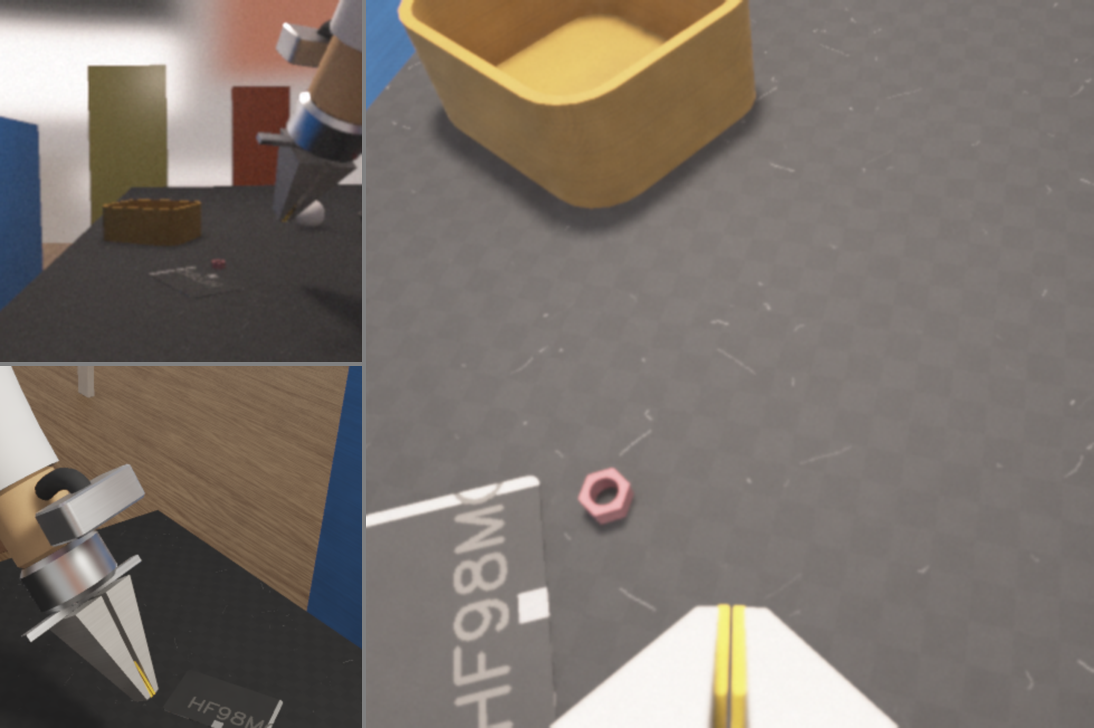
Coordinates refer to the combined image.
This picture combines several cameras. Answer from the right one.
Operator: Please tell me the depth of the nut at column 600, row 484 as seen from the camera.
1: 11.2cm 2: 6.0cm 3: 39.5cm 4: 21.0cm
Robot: 4: 21.0cm
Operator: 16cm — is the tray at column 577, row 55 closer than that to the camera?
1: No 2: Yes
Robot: 1: No
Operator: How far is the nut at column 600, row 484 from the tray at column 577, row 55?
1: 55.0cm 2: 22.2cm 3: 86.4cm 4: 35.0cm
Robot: 2: 22.2cm
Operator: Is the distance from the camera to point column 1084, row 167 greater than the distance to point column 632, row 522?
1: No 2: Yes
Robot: 2: Yes
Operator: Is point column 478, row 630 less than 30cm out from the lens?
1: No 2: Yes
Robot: 2: Yes
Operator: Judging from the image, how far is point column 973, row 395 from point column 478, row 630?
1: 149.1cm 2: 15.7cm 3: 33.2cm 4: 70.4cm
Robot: 2: 15.7cm
